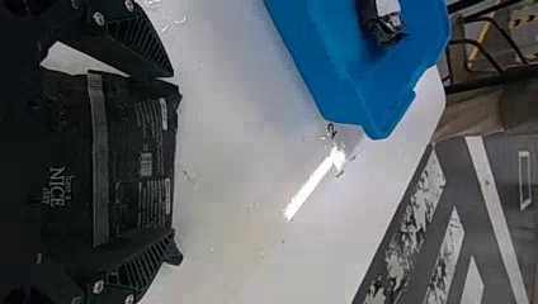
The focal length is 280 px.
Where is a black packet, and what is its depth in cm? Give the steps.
Position in the image: (391, 33)
Edge pixels: (361, 26), (401, 16)
Size in pixels = sqrt((401 - 361)^2 + (26 - 16)^2) = 41 px
Physical size: about 6.0 cm
Distance = focal length * physical size / size in pixels = 280 * 6.0 / 41 = 41.0 cm
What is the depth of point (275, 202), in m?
0.288
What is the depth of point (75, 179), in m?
0.172
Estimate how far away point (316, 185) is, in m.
0.330
